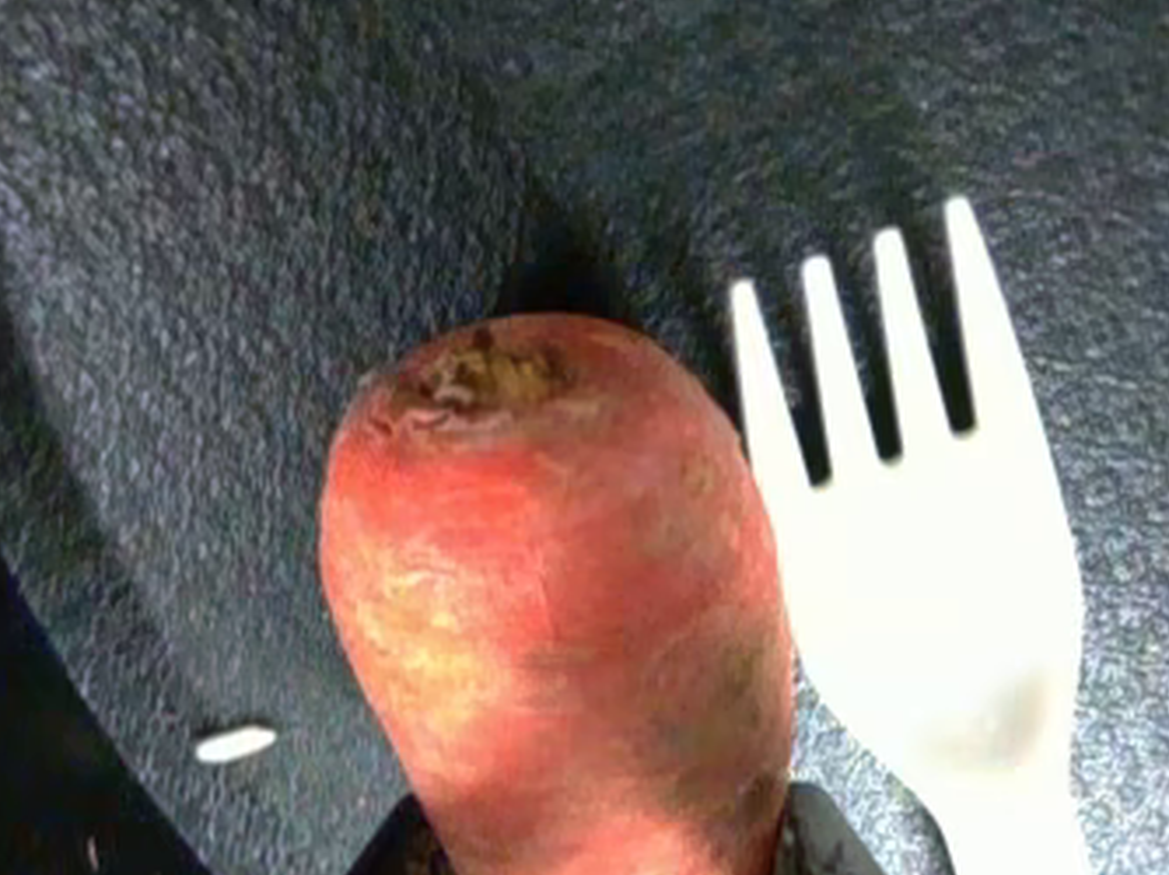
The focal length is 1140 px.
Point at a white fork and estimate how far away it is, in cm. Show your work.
Location: (929, 572)
Edge pixels: (819, 692), (1080, 628)
Size in pixels = √((1080 − 819)² + (692 − 628)²) = 269 px
True size ≈ 2.6 cm
Distance from the camera = focal length × true size / size in pixels = 1140 × 2.6 / 269 = 11.0 cm
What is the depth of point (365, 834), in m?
0.113
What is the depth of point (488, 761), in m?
0.065
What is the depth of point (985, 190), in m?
0.091
